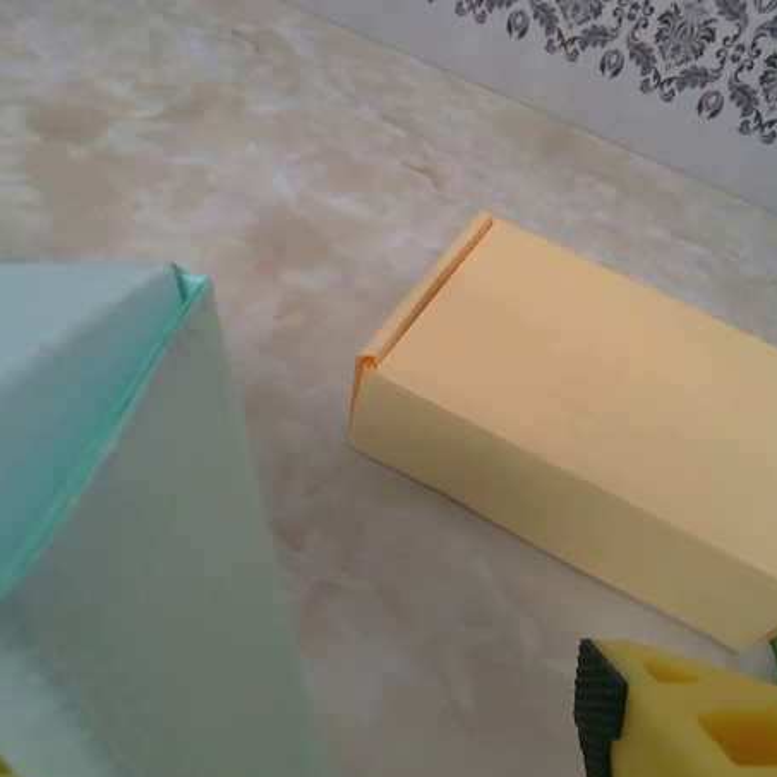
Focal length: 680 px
The distance separating the paper box located at (652, 445) from the fingertips is 140 millimetres.
